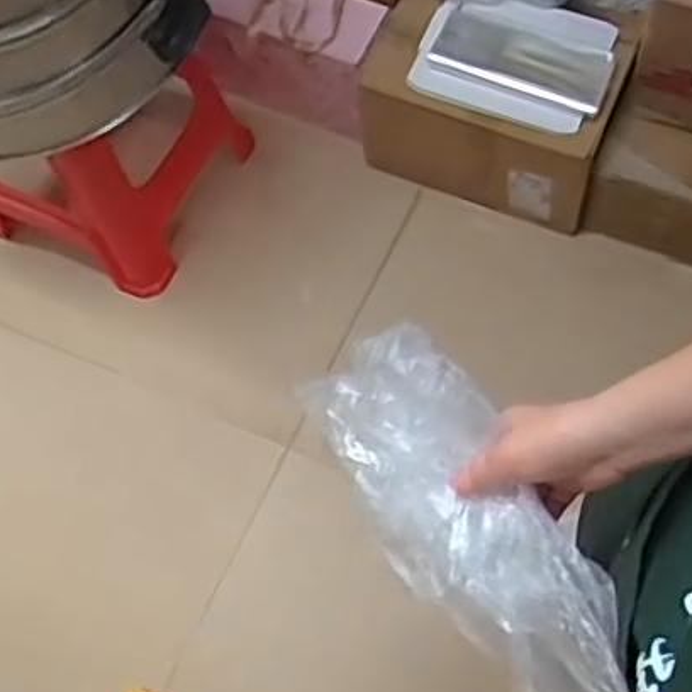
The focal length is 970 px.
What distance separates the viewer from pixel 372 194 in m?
1.81

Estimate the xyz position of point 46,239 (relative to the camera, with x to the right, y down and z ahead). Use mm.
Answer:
(-555, -198, 1842)

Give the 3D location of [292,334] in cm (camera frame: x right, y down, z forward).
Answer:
(-9.5, -2.1, 175.7)

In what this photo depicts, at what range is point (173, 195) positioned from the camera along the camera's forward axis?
169.5 cm

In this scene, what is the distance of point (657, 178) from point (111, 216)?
89.0 centimetres

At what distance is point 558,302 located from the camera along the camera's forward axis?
168.5 cm

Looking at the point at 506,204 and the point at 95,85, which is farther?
the point at 506,204

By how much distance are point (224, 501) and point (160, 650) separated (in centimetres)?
23.1

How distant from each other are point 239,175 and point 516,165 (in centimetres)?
54.0

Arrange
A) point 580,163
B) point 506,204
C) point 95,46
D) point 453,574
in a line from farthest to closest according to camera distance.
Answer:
point 506,204
point 580,163
point 95,46
point 453,574

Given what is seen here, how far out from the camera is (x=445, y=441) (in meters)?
0.65

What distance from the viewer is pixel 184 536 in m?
1.48

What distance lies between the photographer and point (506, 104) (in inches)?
59.52

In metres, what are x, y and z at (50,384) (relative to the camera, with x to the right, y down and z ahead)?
(-0.492, 0.063, 1.660)

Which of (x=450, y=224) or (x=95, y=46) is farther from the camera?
(x=450, y=224)

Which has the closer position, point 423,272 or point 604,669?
point 604,669

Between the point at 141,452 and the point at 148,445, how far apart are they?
0.061ft

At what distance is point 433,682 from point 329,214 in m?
0.85

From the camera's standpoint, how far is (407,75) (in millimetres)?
1544

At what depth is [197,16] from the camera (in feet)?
4.34

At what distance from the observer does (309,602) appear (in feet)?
4.75

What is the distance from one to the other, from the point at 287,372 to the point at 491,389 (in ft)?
1.20

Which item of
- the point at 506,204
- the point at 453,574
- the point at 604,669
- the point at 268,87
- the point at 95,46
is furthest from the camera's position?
the point at 268,87
